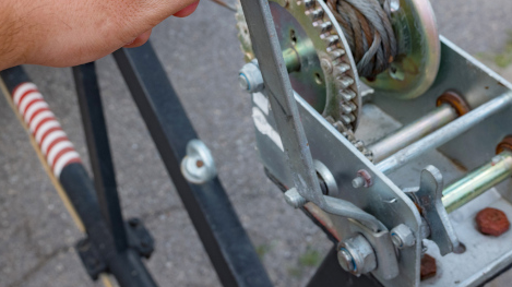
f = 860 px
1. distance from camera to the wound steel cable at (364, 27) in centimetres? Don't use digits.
sixty-two centimetres
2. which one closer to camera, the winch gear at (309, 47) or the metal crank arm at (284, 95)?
the metal crank arm
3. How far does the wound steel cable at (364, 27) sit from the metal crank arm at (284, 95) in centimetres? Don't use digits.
fourteen centimetres
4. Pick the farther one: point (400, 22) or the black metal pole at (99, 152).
the black metal pole at (99, 152)
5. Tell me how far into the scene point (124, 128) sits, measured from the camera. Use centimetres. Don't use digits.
one hundred thirty-three centimetres
